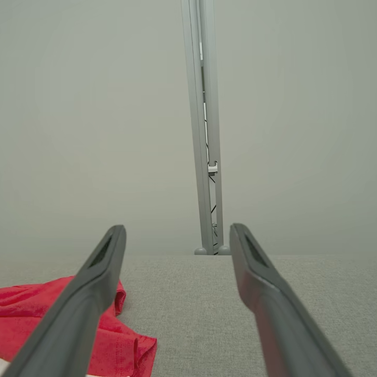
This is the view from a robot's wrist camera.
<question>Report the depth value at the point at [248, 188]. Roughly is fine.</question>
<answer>72 centimeters</answer>
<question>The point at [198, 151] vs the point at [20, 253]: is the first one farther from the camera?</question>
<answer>No</answer>
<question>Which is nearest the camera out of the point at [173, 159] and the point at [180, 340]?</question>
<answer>The point at [180, 340]</answer>
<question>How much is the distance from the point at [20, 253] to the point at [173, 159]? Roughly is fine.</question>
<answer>63 centimeters</answer>
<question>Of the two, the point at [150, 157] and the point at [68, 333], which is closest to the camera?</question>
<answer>The point at [68, 333]</answer>
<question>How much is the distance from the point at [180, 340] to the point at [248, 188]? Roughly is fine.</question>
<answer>51 centimeters</answer>
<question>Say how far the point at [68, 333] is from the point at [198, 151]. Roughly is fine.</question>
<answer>67 centimeters</answer>
